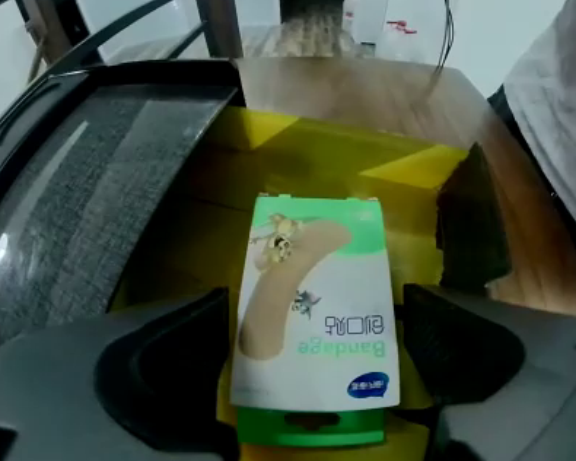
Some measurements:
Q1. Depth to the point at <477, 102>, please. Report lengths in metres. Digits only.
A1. 0.192

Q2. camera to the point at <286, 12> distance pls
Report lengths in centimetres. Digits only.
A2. 258.3

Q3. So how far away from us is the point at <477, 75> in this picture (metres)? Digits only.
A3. 0.854

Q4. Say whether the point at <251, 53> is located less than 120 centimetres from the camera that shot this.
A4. No.

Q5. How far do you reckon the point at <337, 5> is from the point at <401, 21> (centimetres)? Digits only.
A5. 312.0

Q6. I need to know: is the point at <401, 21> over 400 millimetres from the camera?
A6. Yes.

